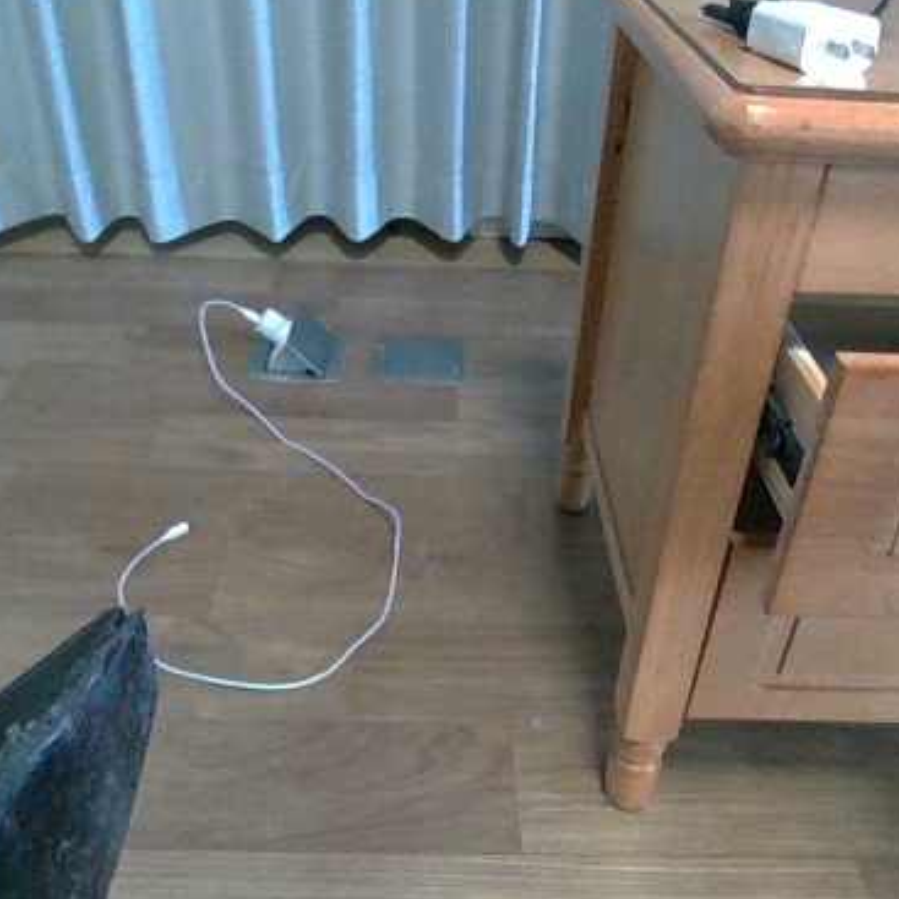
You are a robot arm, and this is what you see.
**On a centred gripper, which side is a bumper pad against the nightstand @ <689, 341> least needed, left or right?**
left

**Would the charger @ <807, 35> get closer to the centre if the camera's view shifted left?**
no

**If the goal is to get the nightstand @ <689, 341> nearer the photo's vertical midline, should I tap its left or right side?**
right

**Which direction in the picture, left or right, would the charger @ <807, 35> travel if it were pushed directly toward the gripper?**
left

